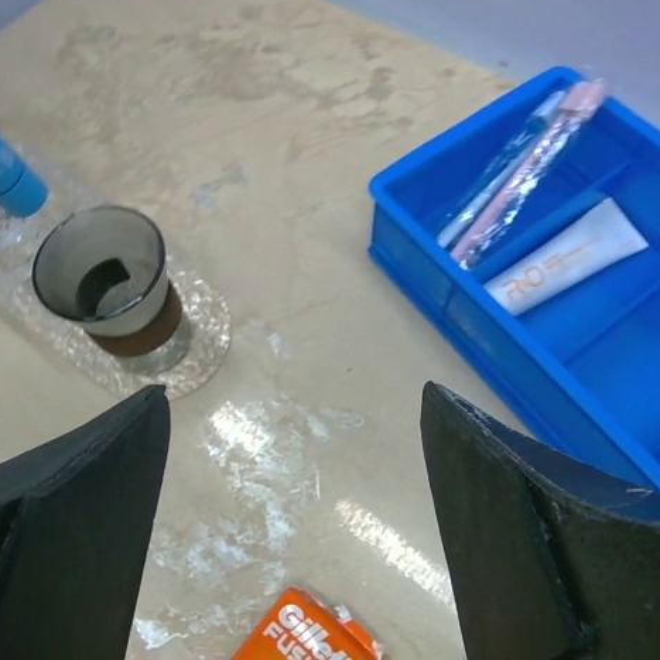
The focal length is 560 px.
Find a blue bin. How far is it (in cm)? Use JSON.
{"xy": [618, 369], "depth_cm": 40.1}
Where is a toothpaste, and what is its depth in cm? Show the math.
Pixel: (602, 236)
Endpoints: (549, 240), (578, 282)
Apparent size = sqrt((578 - 549)^2 + (282 - 240)^2) = 51 px
Actual size ≈ 3.8 cm
Distance = focal length * actual size / apparent size = 560 * 3.8 / 51 = 41.7 cm
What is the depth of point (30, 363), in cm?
43.5
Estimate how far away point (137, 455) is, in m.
0.120
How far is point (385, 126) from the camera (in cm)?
52.0
